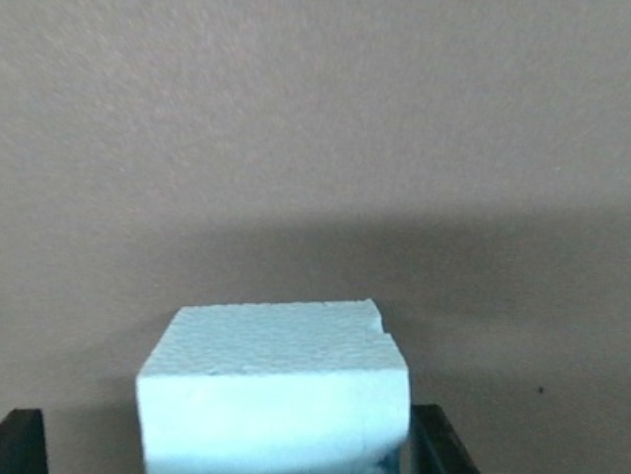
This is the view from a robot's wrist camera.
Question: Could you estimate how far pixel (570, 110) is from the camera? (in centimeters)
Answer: 18.1 centimeters.

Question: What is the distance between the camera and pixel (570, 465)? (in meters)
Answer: 0.194 meters.

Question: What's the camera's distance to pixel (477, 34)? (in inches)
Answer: 7.0 inches.

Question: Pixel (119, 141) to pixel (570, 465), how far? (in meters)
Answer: 0.165 meters.

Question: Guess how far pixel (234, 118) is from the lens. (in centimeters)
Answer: 17.8 centimeters.

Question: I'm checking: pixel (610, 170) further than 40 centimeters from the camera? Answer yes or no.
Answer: No.

